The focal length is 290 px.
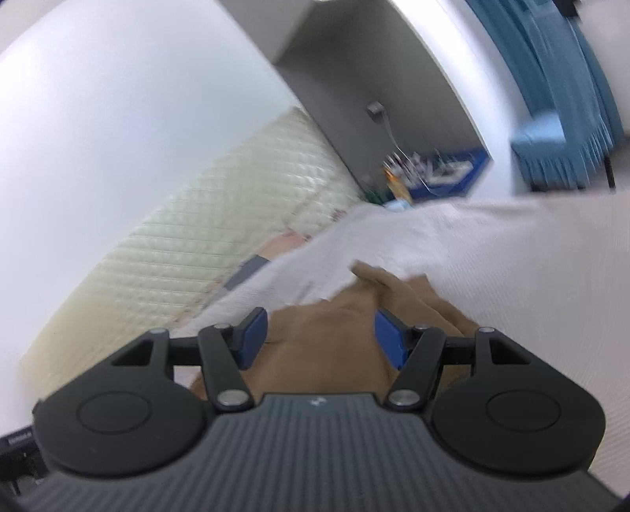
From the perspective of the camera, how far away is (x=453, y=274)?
1.574 feet

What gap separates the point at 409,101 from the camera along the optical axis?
123.0 cm

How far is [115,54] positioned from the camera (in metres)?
0.918

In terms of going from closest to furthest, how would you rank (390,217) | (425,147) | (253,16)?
(390,217) < (253,16) < (425,147)

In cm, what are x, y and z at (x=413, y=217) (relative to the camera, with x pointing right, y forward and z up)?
(23.7, 71.6, 7.9)

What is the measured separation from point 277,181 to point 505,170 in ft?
3.482

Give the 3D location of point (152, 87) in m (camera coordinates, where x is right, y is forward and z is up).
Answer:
(-0.769, 1.027, 0.736)

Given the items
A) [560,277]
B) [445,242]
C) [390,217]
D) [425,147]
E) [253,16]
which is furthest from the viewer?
[425,147]

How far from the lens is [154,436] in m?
0.041

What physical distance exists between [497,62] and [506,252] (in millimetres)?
1647

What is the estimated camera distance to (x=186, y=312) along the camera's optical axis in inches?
39.07

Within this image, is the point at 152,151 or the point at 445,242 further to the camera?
the point at 152,151

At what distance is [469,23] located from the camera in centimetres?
120.1

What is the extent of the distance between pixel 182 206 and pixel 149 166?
10.60 inches

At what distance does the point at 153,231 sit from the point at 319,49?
45.20 inches

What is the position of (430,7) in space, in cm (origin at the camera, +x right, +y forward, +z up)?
(57.1, 104.3, 124.3)

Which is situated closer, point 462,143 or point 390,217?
point 390,217

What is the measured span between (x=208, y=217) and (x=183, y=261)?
194 mm

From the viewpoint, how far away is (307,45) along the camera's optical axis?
1135 mm

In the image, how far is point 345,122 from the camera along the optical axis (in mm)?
1310

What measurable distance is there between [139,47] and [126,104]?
1.113ft

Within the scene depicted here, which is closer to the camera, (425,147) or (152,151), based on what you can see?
(152,151)

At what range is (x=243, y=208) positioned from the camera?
1.096m
